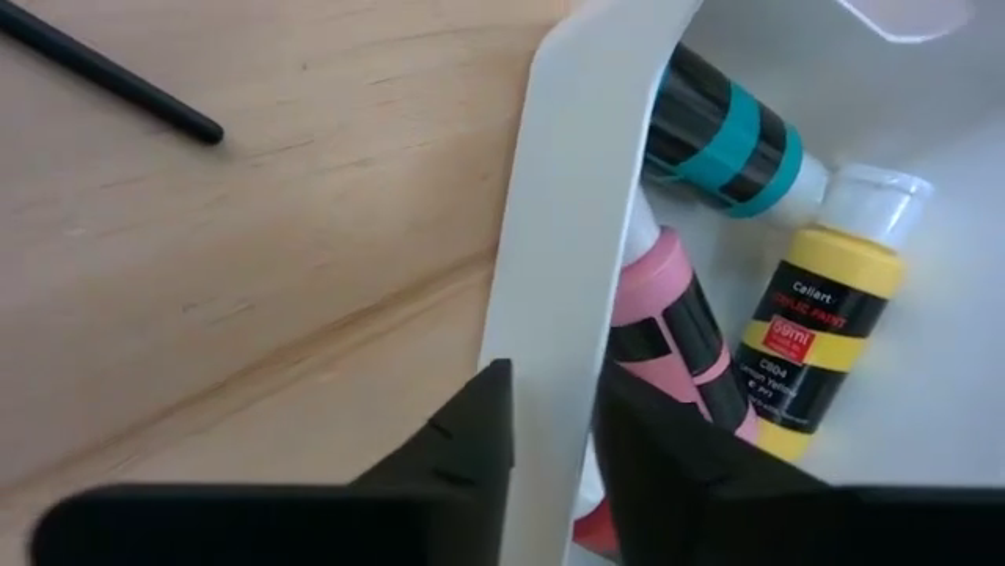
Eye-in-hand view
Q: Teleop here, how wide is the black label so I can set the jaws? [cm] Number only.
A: 1.6
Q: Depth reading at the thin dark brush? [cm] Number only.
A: 9.8
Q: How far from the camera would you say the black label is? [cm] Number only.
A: 16.0
